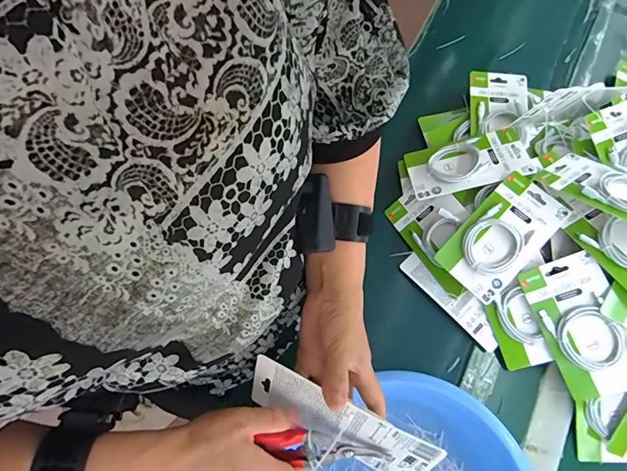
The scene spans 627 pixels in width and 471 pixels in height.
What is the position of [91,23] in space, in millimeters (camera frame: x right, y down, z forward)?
(-82, -78, 151)

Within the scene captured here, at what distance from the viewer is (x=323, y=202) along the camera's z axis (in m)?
0.35

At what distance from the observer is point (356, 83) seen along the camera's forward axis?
338 millimetres

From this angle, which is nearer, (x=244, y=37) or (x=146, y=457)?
(x=244, y=37)

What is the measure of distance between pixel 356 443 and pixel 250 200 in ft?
0.90

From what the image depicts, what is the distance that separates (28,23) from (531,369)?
2.169 ft

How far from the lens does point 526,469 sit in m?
0.42

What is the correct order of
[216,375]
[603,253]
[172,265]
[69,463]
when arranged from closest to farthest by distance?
1. [172,265]
2. [69,463]
3. [216,375]
4. [603,253]

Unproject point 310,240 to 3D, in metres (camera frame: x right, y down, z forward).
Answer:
(-0.002, 0.004, 0.345)

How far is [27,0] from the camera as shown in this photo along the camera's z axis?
131mm

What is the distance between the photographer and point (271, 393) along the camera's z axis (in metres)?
0.40

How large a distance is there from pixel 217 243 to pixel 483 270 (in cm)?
44.9

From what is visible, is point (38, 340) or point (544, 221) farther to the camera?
point (544, 221)

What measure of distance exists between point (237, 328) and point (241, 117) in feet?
0.56

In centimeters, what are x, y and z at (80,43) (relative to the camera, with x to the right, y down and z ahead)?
(-8.6, -7.1, 15.3)

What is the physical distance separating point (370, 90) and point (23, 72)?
264 millimetres

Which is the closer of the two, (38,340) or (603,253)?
(38,340)

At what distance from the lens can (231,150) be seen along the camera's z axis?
0.20 m

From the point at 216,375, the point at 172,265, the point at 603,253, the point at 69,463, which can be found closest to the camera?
the point at 172,265

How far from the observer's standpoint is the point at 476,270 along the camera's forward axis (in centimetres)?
55.8

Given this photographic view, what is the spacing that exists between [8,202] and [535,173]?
618 millimetres

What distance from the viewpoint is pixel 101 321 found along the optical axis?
0.19 meters

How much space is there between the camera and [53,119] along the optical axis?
0.516ft
